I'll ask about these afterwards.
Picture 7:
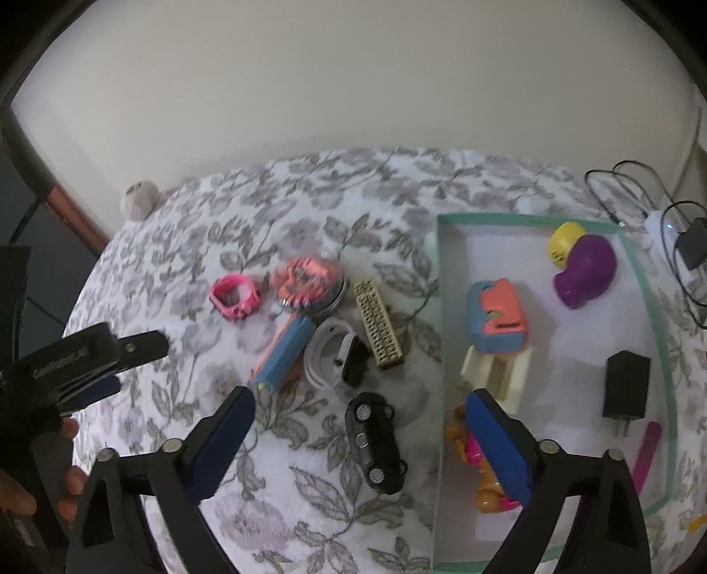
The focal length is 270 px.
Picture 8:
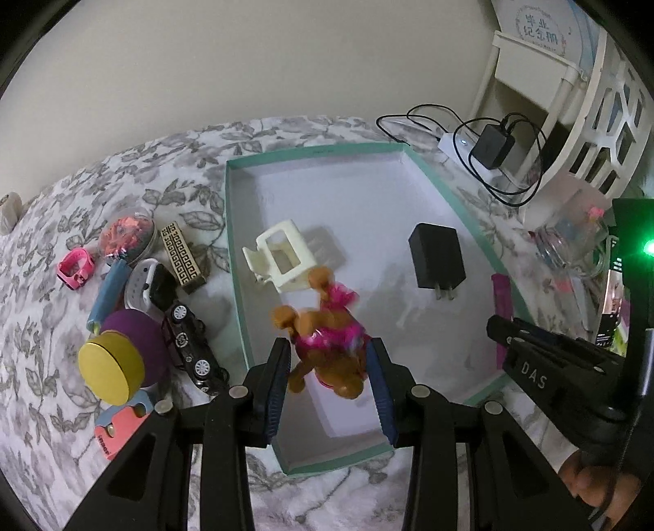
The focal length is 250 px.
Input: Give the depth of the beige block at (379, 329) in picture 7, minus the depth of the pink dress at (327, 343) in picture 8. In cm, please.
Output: 10.1 cm
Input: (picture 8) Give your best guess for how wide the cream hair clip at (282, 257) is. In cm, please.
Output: 4.3 cm
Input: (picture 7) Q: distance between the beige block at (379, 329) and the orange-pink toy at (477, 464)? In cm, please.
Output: 12.4 cm
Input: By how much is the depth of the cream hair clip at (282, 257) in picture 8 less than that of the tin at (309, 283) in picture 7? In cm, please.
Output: 5.1 cm
